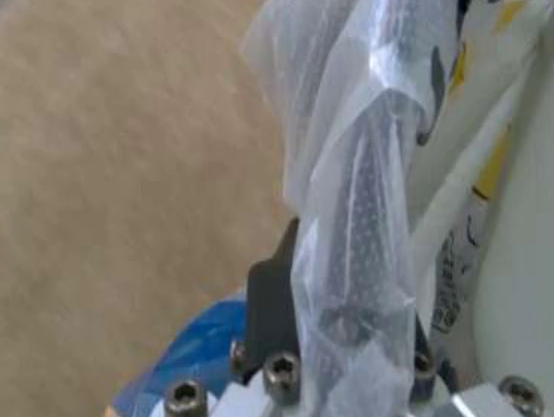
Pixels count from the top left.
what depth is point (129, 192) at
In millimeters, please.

455 millimeters.

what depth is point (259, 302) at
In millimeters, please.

121 millimeters.

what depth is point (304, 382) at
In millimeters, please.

100 millimeters.

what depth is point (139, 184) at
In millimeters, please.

460 millimeters.

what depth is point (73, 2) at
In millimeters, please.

526 millimeters.

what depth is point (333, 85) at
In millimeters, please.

120 millimeters.

